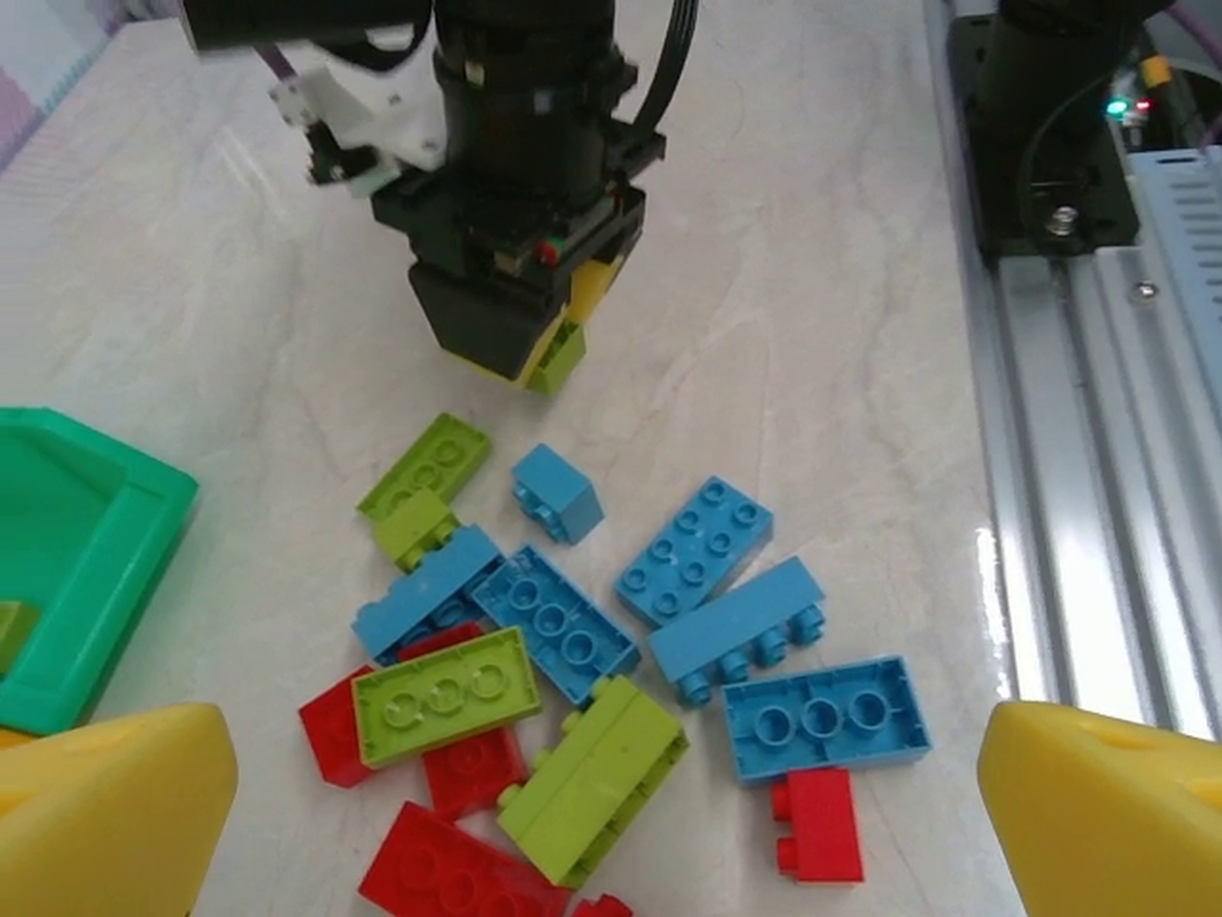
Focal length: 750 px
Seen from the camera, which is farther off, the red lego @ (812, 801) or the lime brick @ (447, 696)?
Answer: lime brick
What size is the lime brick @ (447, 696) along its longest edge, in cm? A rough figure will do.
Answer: 6
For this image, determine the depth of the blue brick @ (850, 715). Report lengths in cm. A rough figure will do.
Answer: 25
